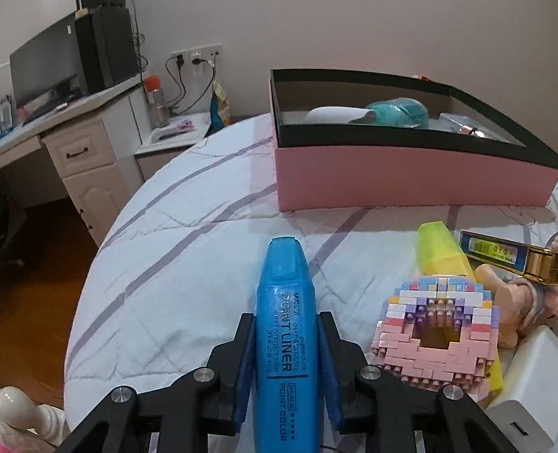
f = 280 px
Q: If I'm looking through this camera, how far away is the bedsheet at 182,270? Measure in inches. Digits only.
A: 5.5
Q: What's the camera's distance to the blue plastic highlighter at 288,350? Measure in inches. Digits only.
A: 3.7
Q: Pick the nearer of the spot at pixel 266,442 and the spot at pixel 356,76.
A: spot at pixel 266,442
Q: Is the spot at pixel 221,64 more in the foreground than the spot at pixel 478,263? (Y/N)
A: N.
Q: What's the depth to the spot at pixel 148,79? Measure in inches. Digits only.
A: 40.0
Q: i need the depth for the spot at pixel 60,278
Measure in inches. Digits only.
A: 41.3
